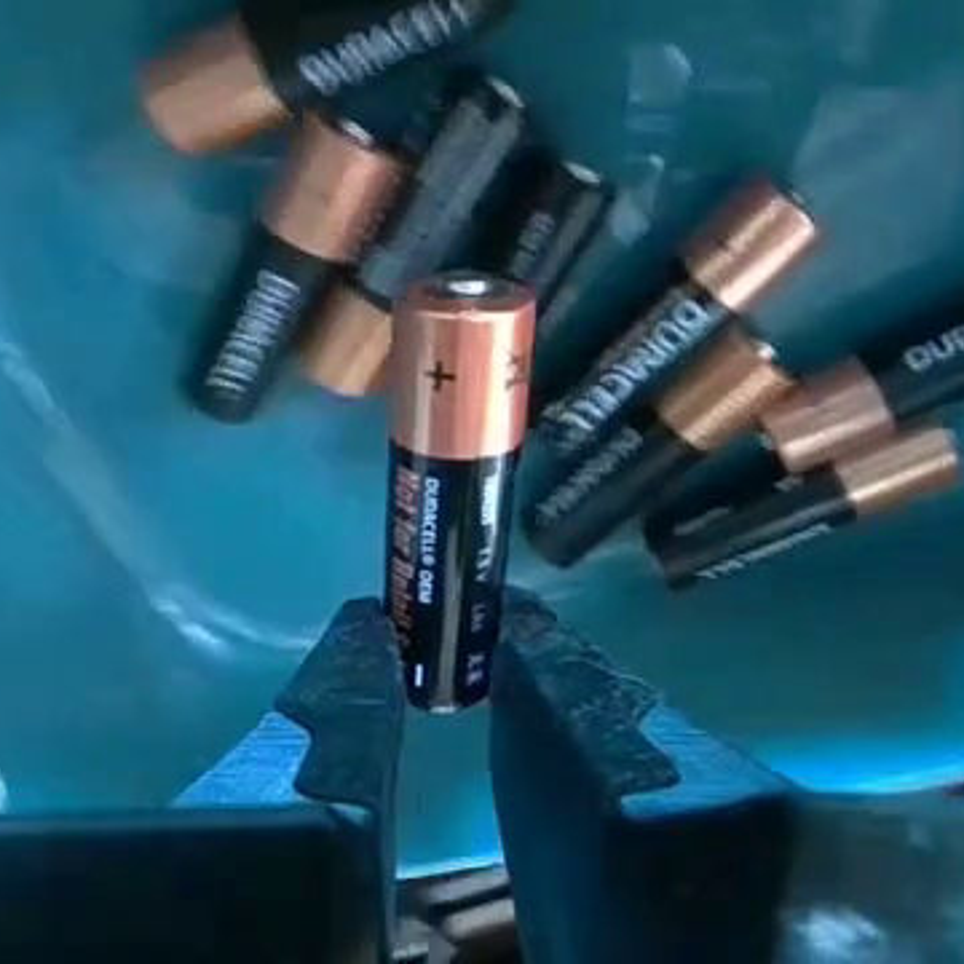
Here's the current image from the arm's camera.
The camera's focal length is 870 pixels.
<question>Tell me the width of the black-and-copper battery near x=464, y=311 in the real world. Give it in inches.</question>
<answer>0.5 inches.</answer>
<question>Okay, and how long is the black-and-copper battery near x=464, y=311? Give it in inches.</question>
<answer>1.9 inches.</answer>
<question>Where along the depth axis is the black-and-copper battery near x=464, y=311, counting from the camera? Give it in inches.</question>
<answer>3.1 inches.</answer>
